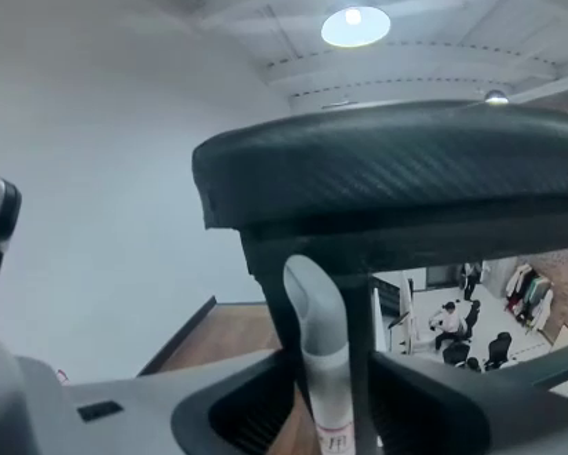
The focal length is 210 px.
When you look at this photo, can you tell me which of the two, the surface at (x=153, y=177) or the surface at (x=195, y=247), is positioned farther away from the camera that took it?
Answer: the surface at (x=195, y=247)
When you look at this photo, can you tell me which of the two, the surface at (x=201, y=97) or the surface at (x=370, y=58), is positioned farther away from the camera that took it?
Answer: the surface at (x=370, y=58)
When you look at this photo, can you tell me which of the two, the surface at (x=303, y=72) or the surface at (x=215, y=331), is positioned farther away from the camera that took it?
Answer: the surface at (x=303, y=72)
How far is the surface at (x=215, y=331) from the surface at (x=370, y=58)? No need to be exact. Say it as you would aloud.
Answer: sixteen feet
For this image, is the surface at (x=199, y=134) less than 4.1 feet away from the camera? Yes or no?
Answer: no
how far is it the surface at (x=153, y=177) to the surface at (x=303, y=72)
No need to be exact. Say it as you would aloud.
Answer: ten feet
